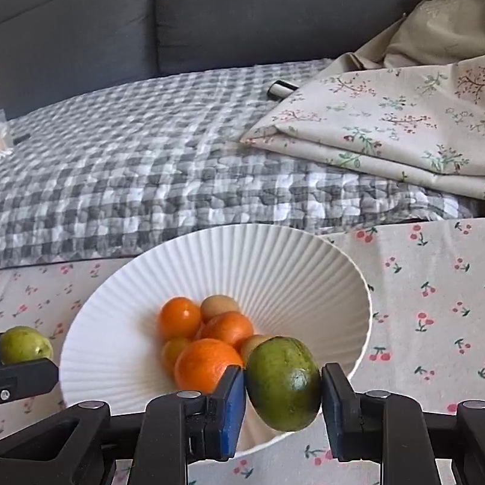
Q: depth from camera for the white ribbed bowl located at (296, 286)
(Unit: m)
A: In this image, the depth of the white ribbed bowl located at (296, 286) is roughly 0.325 meters.
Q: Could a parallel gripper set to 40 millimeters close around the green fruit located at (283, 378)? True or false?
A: True.
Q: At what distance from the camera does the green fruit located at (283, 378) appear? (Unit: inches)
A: Seen from the camera, the green fruit located at (283, 378) lies at a depth of 5.1 inches.
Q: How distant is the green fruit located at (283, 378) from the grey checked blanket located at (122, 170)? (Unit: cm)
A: A straight line from the grey checked blanket located at (122, 170) to the green fruit located at (283, 378) would be 39.9 centimeters long.
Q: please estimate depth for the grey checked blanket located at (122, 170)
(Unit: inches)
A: The distance between the lens and the grey checked blanket located at (122, 170) is 18.1 inches.
